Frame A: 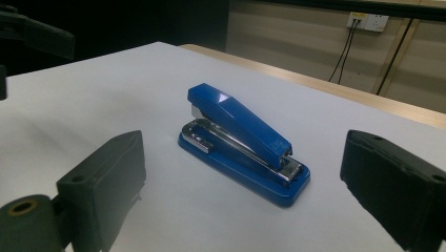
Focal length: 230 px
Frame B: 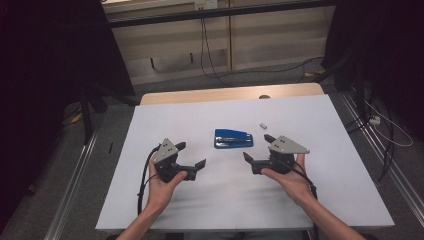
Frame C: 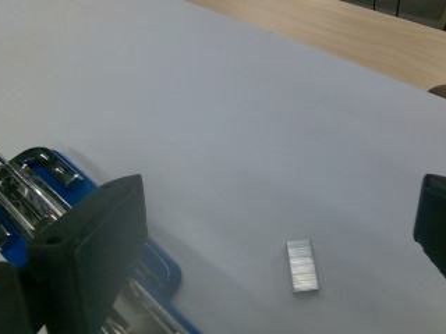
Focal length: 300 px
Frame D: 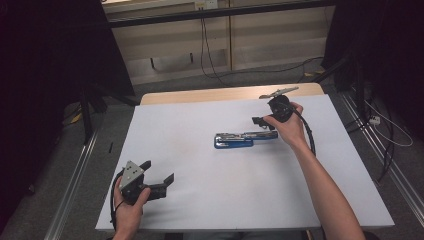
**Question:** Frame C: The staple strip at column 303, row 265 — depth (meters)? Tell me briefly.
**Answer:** 0.145 m.

